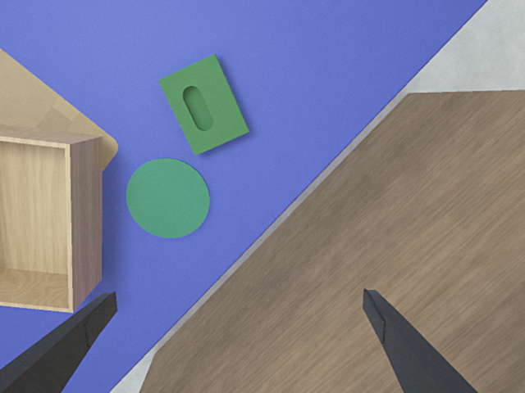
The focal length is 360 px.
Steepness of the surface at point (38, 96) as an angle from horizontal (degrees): 0
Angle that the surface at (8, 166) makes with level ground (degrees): 0
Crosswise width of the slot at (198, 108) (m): 0.018
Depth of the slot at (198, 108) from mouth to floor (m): 0.009
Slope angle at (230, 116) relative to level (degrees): 0
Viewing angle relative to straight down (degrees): 15
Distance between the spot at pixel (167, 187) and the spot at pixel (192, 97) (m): 0.097
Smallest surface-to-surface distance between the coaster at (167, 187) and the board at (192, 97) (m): 0.014
